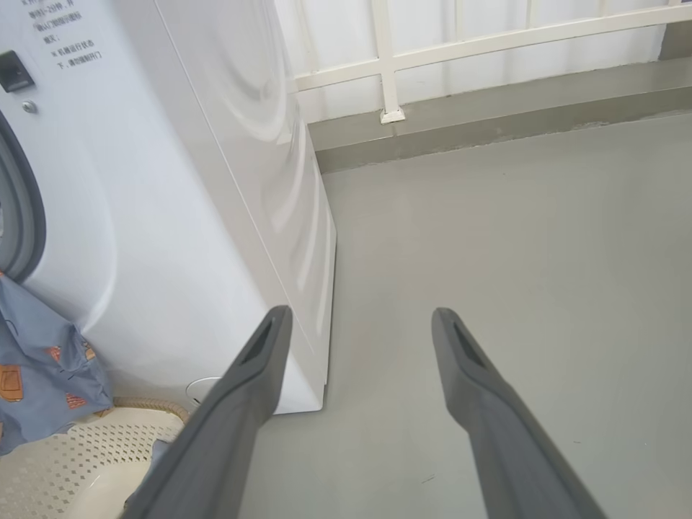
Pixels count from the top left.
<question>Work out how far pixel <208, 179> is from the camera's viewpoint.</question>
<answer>Around 10.3 in.</answer>
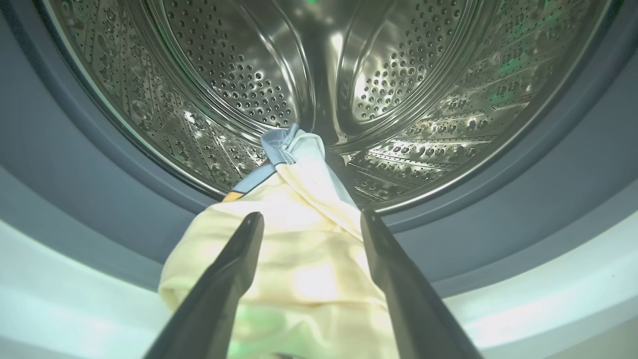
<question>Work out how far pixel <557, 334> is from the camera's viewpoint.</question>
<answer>Around 6.4 in.</answer>
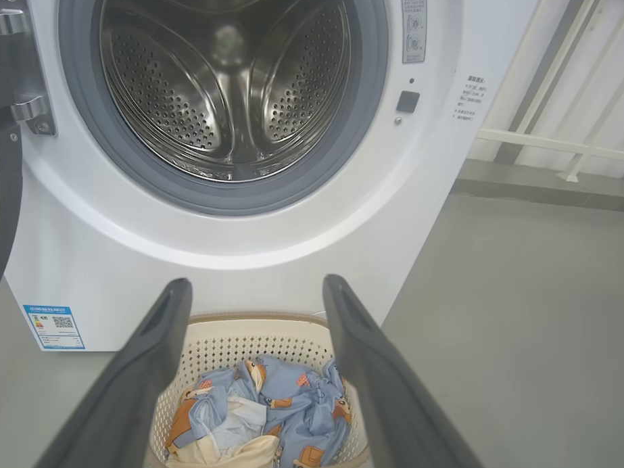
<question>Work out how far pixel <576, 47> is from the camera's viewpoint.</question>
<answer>Around 48.9 in.</answer>
